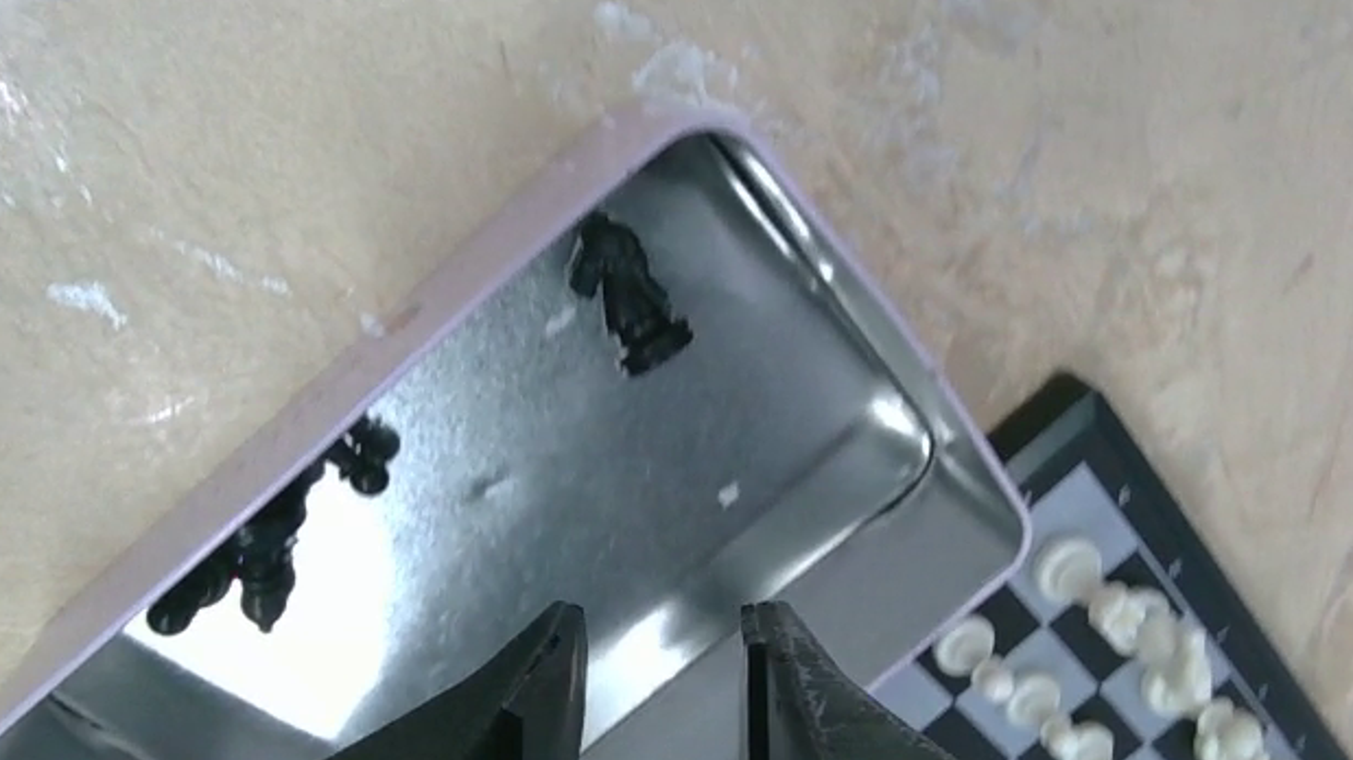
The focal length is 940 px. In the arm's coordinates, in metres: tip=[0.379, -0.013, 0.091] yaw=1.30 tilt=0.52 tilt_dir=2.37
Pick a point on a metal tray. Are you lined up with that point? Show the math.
Metal tray: at (766, 472)
Where the gripper would land: (602, 455)
Offset right in the image ≈ 0.039 m
Offset up in the image ≈ -0.008 m
Image right, in the arm's axes = (cos(yaw), sin(yaw)) = (cos(1.30), sin(1.30)) = (0.267, 0.964)
Image up, in the arm's axes = (-sin(yaw), cos(yaw)) = (-0.964, 0.267)
Move = offset right × image right + offset up × image up = 0.039 × (0.267, 0.964) + (-0.008) × (-0.964, 0.267) = (0.018, 0.035) m
New position = tip + move = (0.379, -0.013) + (0.018, 0.035) = (0.397, 0.022) m
Length of the move = √(0.018² + 0.035²) = 0.039 m
Lined up (within 0.02 m)? 0.039 ≥ 0.02, so no
